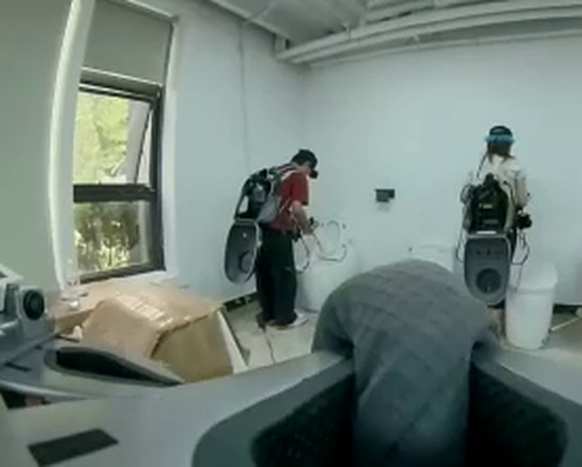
Prompt: Depth of the surface at (532,280) from the viewer (meters)?
Response: 1.64 meters

Prompt: Find the depth of the surface at (461,32). (Unit: meters)
Response: 2.16 meters

Prompt: Where along the depth axis is the surface at (299,76), counting from the camera (meters)?
Response: 3.44 meters

Prompt: What's the distance between the surface at (299,76) and the surface at (532,280) (meters)?
Response: 3.15 meters

